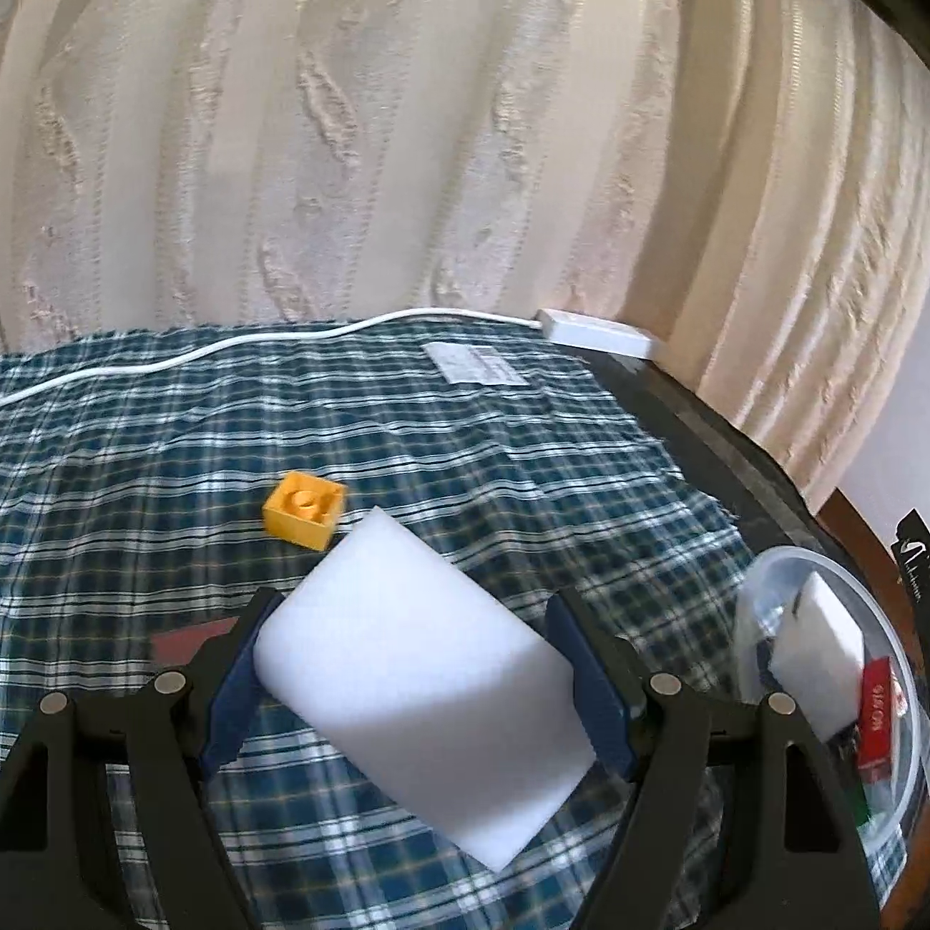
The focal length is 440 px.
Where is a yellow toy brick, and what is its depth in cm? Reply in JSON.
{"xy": [305, 507], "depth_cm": 21.0}
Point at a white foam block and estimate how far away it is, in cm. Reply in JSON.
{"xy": [421, 680], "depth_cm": 8.9}
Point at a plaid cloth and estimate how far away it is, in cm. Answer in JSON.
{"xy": [135, 501], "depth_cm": 21.3}
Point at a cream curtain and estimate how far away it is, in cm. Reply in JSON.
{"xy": [421, 179], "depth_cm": 33.0}
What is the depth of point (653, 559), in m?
0.241
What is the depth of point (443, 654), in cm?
9.3
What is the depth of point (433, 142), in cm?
30.2
